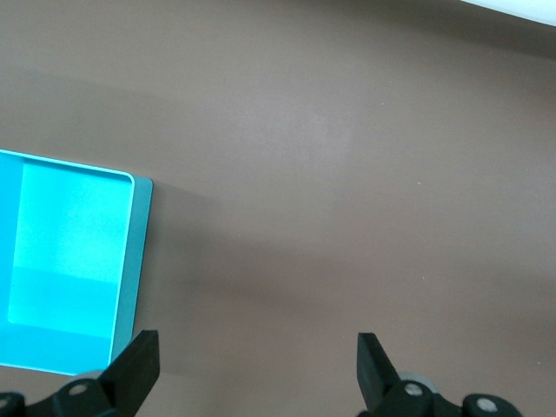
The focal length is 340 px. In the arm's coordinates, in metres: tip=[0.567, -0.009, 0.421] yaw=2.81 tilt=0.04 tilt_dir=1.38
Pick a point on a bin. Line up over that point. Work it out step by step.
Bin: pixel (130, 261)
Where the gripper would land: (273, 216)
Gap right in the picture ~ -0.225 m
Gap up in the picture ~ -0.059 m
Picture right, in the arm's axes = (cos(yaw), sin(yaw)) = (cos(2.81), sin(2.81)) = (-0.946, 0.326)
Picture up, in the arm's axes = (-sin(yaw), cos(yaw)) = (-0.326, -0.946)
Move = gap right * picture right + gap up * picture up = -0.225 * (-0.946, 0.326) + (-0.059) * (-0.326, -0.946) = (0.232, -0.018) m
Goal = tip + move = (0.567, -0.009) + (0.232, -0.018) = (0.799, -0.027) m
Length of the move = sqrt(0.232**2 + (-0.018)**2) = 0.233 m
Lined up before moving (within 0.02 m)? 0.233 >= 0.02, so no
